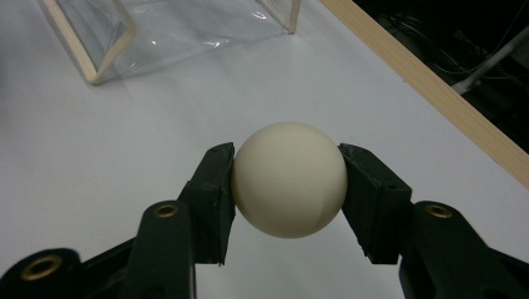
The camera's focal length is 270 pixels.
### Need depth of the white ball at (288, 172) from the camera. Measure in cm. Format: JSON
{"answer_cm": 8.1}

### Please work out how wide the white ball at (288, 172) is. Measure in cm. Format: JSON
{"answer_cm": 3.6}

